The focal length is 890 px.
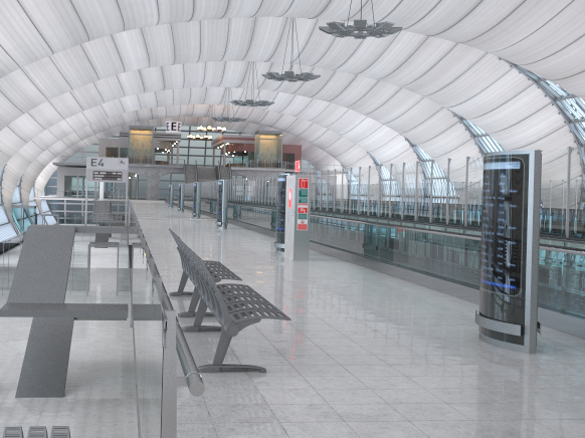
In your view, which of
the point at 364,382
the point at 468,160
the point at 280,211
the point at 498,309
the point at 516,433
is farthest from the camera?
the point at 280,211

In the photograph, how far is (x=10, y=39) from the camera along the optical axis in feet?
147

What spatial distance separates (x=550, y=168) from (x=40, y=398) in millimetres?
18580

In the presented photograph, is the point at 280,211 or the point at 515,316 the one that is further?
the point at 280,211

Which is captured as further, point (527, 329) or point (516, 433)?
point (527, 329)

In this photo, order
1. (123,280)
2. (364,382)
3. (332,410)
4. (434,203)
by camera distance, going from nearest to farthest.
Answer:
(332,410), (364,382), (434,203), (123,280)

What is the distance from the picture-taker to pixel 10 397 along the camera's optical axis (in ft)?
88.0

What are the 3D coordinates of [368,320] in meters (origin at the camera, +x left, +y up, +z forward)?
(-0.85, -1.15, 10.17)

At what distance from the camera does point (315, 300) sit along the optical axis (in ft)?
39.1

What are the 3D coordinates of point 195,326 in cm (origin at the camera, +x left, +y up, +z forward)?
(98, -108, 895)

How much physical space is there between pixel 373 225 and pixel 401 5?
3445cm

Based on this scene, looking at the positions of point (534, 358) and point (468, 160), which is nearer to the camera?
point (534, 358)

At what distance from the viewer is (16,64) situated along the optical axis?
48.0 m

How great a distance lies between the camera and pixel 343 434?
5330mm

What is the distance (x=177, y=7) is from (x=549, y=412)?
146 ft

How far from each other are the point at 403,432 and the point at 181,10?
4540 cm

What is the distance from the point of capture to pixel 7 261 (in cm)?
5163

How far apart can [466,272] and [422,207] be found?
6.63 m

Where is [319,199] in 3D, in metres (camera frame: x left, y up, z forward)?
(-0.87, 0.65, 29.51)

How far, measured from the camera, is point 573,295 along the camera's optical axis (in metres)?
9.81

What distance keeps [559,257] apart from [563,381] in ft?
10.6

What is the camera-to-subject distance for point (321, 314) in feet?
34.6

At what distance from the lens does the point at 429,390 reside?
664cm
